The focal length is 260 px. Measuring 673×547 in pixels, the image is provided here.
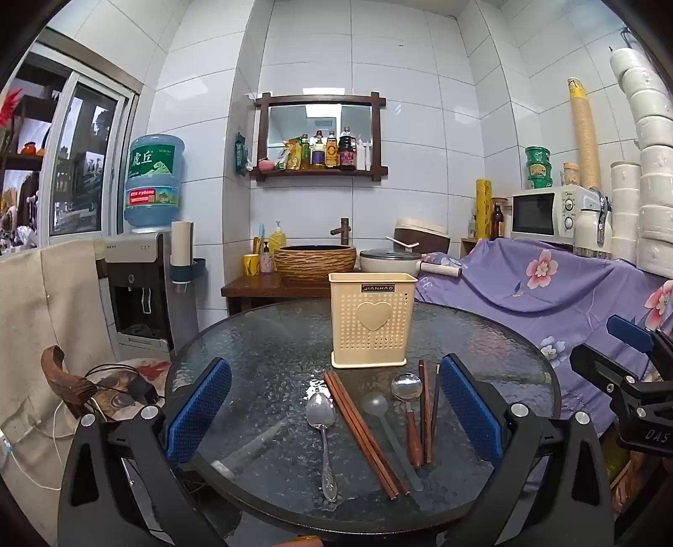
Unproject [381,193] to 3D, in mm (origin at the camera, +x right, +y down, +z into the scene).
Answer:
(266, -520, 1428)

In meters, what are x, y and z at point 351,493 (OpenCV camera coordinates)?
(0.014, 0.204, 0.189)

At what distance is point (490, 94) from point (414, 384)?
1815 millimetres

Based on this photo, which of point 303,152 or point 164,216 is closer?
point 164,216

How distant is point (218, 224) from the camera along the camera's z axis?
3.401 feet

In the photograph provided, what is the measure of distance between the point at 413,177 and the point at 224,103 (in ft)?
3.691

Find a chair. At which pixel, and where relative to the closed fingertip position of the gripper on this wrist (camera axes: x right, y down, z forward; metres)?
(126, 391), offset (-0.475, 0.213, 0.271)

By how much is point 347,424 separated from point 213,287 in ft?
3.277

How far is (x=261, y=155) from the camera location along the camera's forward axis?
1.330 metres

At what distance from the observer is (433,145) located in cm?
136.9

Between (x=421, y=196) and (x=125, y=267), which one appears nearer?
(x=125, y=267)

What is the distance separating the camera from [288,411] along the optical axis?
1.043 feet

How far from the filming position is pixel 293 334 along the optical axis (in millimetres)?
580

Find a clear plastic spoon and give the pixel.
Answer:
[405,465]

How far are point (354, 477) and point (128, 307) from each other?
1.093 meters

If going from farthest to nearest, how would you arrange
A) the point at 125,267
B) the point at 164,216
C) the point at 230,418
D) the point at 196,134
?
1. the point at 196,134
2. the point at 164,216
3. the point at 125,267
4. the point at 230,418

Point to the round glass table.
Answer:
(261, 337)

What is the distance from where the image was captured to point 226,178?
103.0cm

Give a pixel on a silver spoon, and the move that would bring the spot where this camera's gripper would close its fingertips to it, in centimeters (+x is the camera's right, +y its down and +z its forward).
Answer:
(323, 438), offset (-1.5, 14.9, 13.6)

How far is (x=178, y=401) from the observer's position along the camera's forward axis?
0.076 m

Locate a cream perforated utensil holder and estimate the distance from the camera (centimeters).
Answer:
[371,322], 41.7 centimeters

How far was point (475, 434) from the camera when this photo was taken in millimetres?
72

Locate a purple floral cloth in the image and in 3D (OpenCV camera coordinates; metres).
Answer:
(547, 286), at (0.776, 0.014, 0.713)
